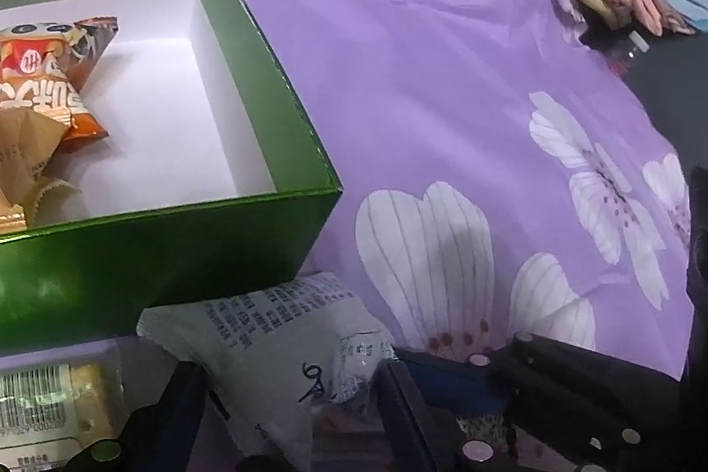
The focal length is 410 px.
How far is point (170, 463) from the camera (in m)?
0.083
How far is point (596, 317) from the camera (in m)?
0.207
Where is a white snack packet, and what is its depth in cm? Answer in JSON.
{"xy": [291, 356], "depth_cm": 10.9}
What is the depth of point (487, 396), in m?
0.121
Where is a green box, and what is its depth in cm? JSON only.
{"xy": [49, 289], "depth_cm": 9.3}
